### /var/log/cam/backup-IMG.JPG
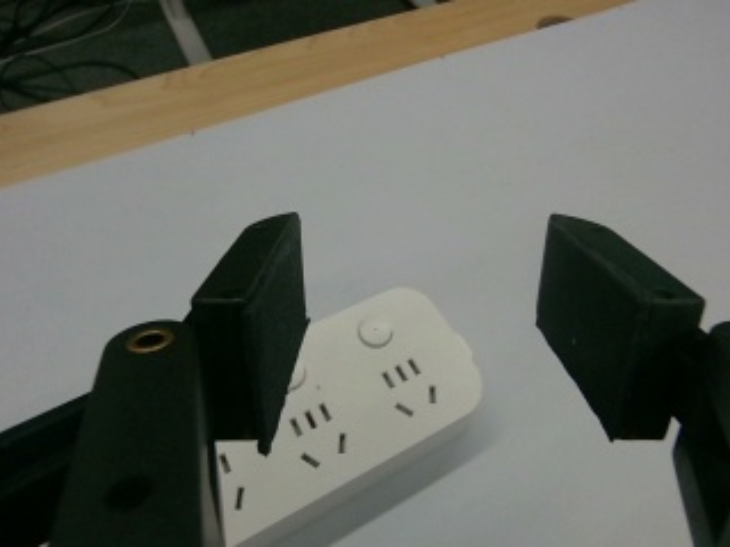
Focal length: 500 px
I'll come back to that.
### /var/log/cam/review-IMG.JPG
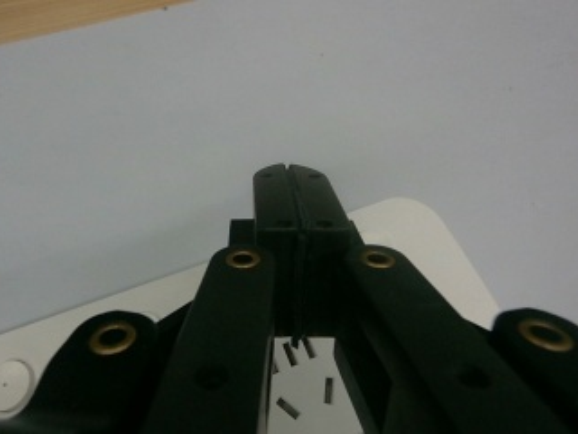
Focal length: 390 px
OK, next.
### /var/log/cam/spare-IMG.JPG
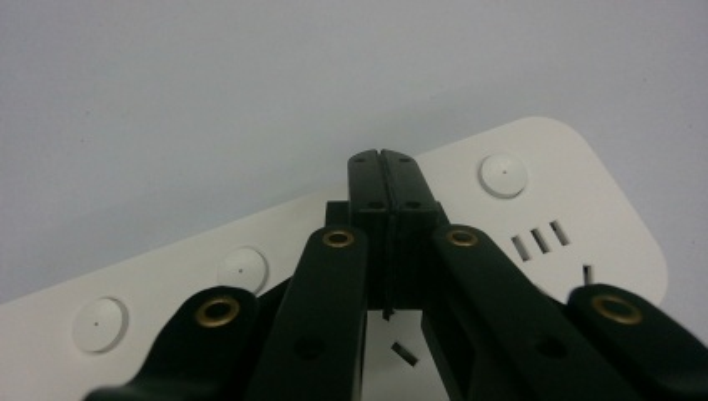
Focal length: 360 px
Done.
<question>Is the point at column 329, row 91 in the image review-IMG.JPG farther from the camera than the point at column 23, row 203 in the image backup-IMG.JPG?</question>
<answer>no</answer>
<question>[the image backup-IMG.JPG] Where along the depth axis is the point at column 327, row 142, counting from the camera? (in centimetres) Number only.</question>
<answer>34.0</answer>
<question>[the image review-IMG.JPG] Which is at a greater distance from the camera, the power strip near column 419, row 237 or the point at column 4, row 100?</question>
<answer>point at column 4, row 100</answer>
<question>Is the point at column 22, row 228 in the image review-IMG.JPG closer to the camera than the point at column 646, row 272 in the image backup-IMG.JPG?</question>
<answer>no</answer>
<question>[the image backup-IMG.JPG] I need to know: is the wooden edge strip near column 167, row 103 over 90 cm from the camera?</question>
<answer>no</answer>
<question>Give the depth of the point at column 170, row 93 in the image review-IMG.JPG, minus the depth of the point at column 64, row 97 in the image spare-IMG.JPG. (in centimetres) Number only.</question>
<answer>4.1</answer>
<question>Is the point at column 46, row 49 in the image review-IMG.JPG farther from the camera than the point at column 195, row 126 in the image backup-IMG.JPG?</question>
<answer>no</answer>
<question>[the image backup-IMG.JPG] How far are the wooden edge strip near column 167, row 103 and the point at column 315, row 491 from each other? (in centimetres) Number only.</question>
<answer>31.6</answer>
